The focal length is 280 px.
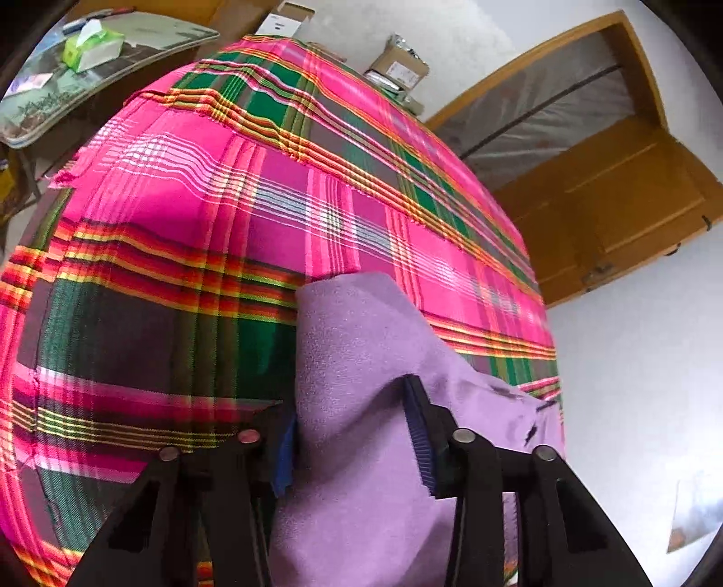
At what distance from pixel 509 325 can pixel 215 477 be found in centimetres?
38.8

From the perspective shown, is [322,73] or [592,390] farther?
[592,390]

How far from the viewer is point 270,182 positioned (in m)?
0.159

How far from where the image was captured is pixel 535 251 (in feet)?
4.246

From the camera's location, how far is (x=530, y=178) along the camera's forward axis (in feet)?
4.947

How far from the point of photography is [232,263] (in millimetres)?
127

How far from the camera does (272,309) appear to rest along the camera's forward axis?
134 mm

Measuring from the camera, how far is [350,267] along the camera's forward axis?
18.1 centimetres

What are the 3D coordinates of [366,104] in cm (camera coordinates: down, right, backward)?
(-29.1, 1.0, -31.7)

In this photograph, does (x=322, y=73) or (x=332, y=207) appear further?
(x=322, y=73)

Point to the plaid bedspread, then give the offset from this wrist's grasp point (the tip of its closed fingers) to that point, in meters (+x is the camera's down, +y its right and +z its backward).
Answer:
(181, 252), offset (-0.061, -0.083, 0.022)

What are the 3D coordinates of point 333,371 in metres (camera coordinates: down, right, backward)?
(0.024, -0.010, -0.104)

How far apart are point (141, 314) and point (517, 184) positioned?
212.9 cm

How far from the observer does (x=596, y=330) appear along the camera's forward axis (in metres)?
1.021

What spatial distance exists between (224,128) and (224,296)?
4.82 inches

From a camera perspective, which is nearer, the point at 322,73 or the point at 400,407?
the point at 400,407

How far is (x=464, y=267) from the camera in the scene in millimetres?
307

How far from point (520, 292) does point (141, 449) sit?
0.551m
